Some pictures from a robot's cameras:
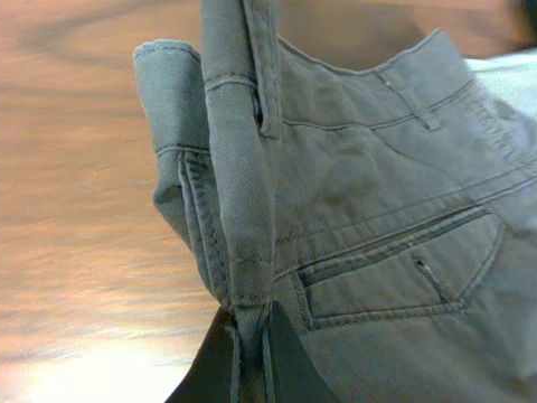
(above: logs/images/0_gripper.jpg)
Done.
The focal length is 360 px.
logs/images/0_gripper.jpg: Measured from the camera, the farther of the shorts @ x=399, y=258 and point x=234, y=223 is the shorts @ x=399, y=258.
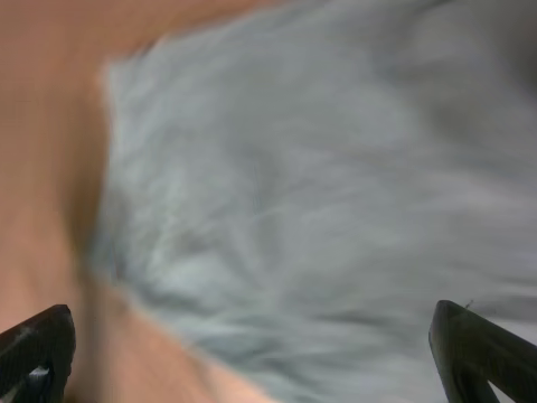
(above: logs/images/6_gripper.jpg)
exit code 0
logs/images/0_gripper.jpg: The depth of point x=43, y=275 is 20.4 centimetres.
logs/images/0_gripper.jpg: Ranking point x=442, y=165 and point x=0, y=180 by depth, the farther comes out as point x=442, y=165.
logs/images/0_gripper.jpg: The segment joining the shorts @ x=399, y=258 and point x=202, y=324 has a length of 12.6 centimetres.
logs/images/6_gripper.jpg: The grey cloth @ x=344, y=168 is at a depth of 24.8 centimetres.
